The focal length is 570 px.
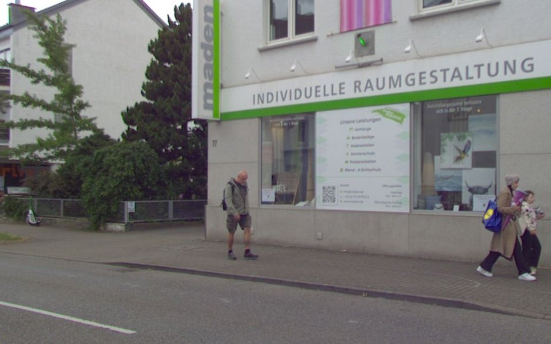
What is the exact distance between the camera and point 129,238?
1688 cm

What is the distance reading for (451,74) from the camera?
1075 cm

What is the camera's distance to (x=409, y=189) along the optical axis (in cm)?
1132

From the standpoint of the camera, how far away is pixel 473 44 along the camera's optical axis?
34.6ft

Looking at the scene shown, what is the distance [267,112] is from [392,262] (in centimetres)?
503

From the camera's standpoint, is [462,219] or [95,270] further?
[95,270]

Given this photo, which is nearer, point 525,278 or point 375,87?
point 525,278

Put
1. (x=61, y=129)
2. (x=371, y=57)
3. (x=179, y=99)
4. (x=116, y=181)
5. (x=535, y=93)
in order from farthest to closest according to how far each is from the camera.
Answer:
(x=61, y=129) → (x=179, y=99) → (x=116, y=181) → (x=371, y=57) → (x=535, y=93)

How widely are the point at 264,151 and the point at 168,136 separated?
670 cm

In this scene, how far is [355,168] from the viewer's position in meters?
12.2

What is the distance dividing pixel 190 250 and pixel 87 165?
763 centimetres

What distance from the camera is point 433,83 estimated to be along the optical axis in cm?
1098

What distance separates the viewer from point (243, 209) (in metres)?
11.5

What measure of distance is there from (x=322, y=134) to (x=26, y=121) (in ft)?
70.4

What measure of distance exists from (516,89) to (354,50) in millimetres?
3542

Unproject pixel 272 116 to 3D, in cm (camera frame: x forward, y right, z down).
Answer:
(1384, -5, -131)

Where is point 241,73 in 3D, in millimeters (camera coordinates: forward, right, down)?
(14599, -858, -2430)

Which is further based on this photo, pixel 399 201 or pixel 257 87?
pixel 257 87

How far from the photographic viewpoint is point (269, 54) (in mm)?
13961

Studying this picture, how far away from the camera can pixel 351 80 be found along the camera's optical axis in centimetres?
1226

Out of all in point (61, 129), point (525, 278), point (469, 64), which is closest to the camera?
point (525, 278)

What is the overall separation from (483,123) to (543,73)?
5.01ft

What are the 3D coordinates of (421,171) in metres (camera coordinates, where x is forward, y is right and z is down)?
(11.58, 2.99, -0.01)
